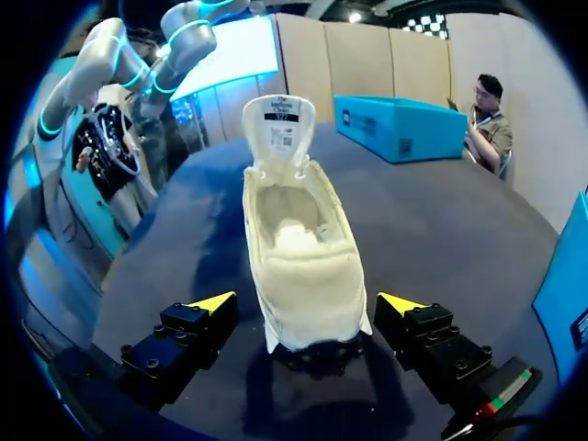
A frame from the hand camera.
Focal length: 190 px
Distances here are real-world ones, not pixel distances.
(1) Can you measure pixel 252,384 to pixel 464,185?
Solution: 494 mm
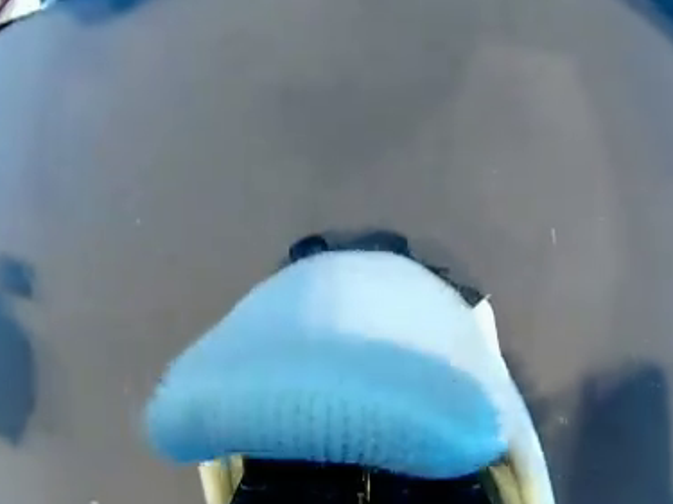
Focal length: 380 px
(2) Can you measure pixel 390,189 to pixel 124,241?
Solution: 136 mm
